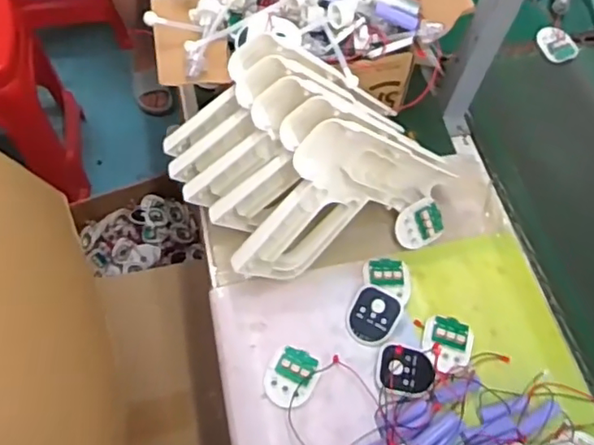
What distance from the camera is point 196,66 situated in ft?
2.017

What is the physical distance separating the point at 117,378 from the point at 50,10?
1318 mm

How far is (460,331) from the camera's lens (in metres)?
0.602

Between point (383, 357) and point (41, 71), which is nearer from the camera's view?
point (383, 357)

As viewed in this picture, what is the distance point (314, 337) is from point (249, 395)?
8.7 cm

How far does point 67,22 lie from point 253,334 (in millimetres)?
1352

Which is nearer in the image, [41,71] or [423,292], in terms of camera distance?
[423,292]

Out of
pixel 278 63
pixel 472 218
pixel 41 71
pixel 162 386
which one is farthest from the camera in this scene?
pixel 41 71

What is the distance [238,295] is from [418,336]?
19.1cm

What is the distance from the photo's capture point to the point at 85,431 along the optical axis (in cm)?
55.8

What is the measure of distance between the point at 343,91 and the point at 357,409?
317 mm

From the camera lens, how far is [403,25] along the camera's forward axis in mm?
642

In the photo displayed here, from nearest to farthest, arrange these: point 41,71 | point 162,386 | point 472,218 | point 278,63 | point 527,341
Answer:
point 278,63 → point 527,341 → point 472,218 → point 162,386 → point 41,71

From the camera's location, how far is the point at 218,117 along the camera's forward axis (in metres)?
0.629

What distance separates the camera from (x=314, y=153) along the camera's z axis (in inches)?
21.15

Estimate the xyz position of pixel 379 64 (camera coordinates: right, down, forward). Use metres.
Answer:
(0.092, -0.177, 0.668)

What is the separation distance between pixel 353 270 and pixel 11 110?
2.958 feet

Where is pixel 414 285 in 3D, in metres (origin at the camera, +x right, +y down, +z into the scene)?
(0.127, 0.068, 0.641)

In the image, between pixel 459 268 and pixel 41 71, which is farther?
pixel 41 71

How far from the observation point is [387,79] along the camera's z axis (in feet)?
2.246

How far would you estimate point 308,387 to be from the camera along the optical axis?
572 millimetres

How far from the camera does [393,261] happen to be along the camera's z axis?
63.7 centimetres

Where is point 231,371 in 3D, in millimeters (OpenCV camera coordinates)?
(-64, 146, 581)
